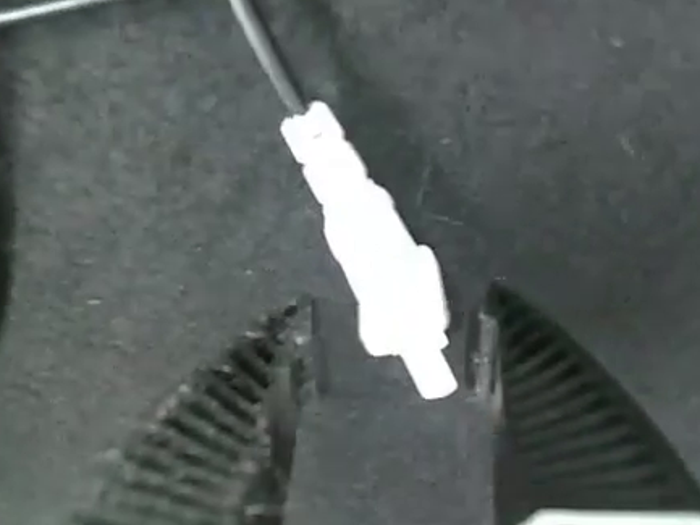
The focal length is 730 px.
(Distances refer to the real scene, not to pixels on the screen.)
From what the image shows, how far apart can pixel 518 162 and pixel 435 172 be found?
0.047ft

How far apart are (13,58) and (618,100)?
9.9 cm

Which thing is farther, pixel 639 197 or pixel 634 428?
pixel 639 197

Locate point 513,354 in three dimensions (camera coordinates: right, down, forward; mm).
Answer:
(24, 14, 109)

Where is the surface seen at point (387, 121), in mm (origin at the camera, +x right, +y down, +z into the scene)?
(6, -24, 122)

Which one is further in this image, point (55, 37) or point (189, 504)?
point (55, 37)

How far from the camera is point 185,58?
4.72 inches

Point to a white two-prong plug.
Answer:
[369, 257]

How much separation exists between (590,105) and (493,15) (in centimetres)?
2.2

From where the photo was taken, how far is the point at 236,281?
0.139 meters

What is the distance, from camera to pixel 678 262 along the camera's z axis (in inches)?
5.16

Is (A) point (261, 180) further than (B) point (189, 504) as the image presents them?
Yes

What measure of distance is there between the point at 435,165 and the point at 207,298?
0.050 m

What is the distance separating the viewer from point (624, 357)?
14.1 centimetres

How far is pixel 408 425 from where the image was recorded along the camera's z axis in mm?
153

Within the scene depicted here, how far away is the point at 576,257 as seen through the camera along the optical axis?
132 mm

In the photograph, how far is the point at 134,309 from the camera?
0.144m

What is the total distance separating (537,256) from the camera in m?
0.132
